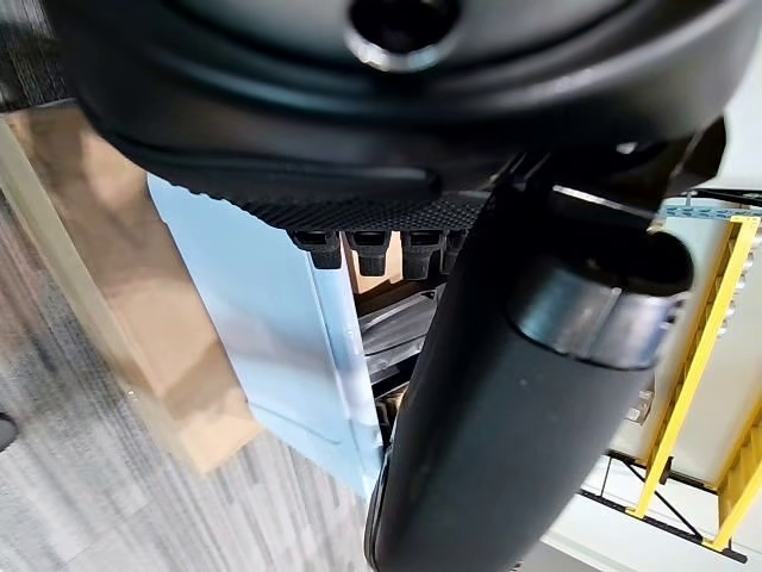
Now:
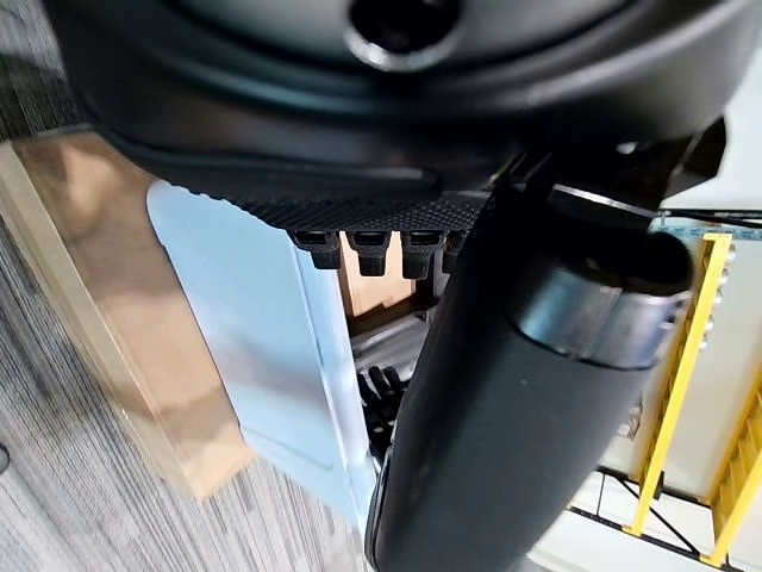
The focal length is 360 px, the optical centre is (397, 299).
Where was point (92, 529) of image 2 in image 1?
[100, 498]
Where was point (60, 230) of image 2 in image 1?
[57, 207]
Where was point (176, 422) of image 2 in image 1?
[179, 397]
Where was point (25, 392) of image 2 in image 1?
[31, 366]
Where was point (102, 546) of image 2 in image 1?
[111, 514]
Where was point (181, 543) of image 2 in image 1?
[189, 513]
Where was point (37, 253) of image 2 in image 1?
[37, 228]
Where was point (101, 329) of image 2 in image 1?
[102, 305]
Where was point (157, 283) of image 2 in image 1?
[158, 258]
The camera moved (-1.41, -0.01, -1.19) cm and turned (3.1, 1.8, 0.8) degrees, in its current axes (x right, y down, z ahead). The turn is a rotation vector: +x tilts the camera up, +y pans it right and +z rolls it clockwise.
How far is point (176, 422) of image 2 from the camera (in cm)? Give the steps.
In image 1: (179, 397)
Lens distortion: small
Without the rotation = (179, 397) rotated by (-3.1, -1.8, -0.8) degrees = (161, 424)
Shift in x = 161 - 176 = -15 px
Pixels from centre = 161 - 397 = -236 px
Depth = (focal length * move right - pixels from centre * move ahead) / shift = (360 * (-1.41) - (-236) * (-1.19)) / (-15) = (-507.6 - 280.84) / (-15) = -788.44 / (-15) = 52.6 cm
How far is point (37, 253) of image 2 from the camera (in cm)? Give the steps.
In image 1: (37, 228)
Lens distortion: small
Without the rotation = (37, 228) rotated by (-3.1, -1.8, -0.8) degrees = (16, 251)
Shift in x = 16 - 37 = -21 px
Pixels from centre = 16 - 397 = -381 px
Depth = (focal length * move right - pixels from centre * move ahead) / shift = (360 * (-1.41) - (-381) * (-1.19)) / (-21) = (-507.6 - 453.39) / (-21) = -960.99 / (-21) = 45.8 cm
